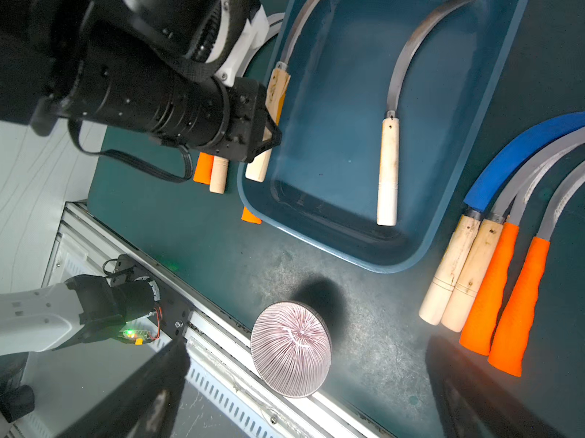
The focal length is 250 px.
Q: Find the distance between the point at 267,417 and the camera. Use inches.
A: 15.2
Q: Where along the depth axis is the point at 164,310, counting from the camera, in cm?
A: 45.2
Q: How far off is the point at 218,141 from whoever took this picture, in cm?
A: 20.4
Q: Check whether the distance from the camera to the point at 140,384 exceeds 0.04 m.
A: yes
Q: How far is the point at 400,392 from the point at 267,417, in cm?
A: 20.5
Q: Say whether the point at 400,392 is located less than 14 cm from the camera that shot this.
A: no
